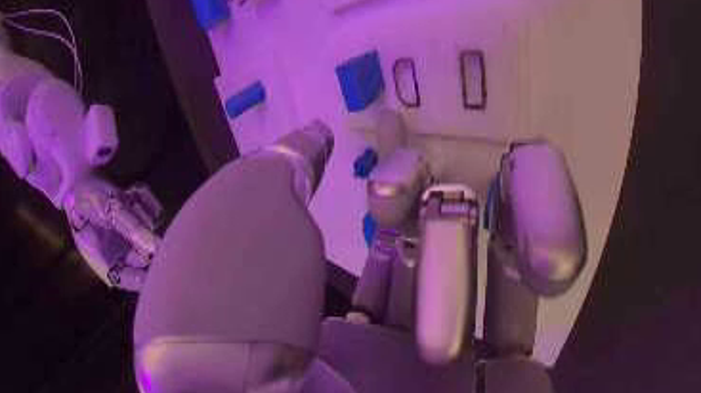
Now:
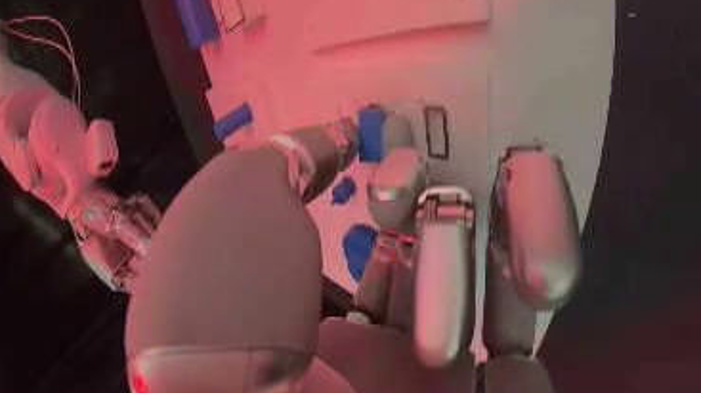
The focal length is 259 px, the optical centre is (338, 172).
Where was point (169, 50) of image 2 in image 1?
[175, 42]
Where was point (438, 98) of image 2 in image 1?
[474, 41]
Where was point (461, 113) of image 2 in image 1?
[498, 56]
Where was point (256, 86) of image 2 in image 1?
[271, 60]
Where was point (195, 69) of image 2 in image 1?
[203, 54]
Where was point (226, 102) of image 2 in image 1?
[237, 80]
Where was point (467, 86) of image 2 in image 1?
[503, 27]
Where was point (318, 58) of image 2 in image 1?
[340, 17]
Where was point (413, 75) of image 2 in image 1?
[446, 21]
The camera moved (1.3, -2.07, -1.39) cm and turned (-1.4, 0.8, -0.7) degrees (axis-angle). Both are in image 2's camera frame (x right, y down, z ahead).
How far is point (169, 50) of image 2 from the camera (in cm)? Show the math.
Match in image 1: (175, 42)
Lens distortion: too large to triangulate
Depth by eye ≈ 37.2 cm
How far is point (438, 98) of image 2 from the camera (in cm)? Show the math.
Match in image 1: (474, 41)
Lens distortion: too large to triangulate
Depth by eye ≈ 11.6 cm
